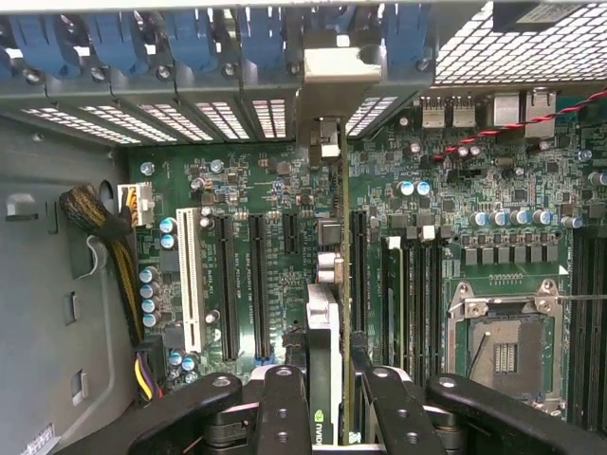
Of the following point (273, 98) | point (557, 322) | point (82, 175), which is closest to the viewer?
point (273, 98)

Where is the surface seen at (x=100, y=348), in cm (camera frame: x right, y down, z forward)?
(-10.7, 6.2, 19.6)

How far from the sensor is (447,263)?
0.235 m

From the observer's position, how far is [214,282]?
231mm

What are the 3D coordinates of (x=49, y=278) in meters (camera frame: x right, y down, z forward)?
(-0.108, 0.020, 0.158)

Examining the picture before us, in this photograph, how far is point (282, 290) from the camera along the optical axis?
23.3cm

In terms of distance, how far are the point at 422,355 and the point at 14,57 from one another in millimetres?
244

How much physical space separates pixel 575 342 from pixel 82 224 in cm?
29.2

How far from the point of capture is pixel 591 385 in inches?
9.60

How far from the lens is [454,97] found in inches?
8.30

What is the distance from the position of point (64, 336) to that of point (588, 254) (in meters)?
0.299

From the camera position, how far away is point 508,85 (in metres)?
0.193

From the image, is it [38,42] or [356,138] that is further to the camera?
[356,138]

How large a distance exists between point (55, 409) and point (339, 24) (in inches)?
7.33

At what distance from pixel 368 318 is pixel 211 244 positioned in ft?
0.356

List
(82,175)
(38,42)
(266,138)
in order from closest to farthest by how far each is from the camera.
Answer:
(38,42)
(82,175)
(266,138)

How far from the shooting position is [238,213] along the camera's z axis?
8.99 inches

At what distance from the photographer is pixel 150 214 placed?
0.220 m

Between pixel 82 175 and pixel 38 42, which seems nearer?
pixel 38 42

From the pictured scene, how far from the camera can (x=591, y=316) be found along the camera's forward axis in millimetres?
238

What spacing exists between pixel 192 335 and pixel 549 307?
22.3cm

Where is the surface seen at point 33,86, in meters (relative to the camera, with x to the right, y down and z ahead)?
(-0.083, -0.045, 0.115)

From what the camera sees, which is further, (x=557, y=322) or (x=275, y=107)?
(x=557, y=322)
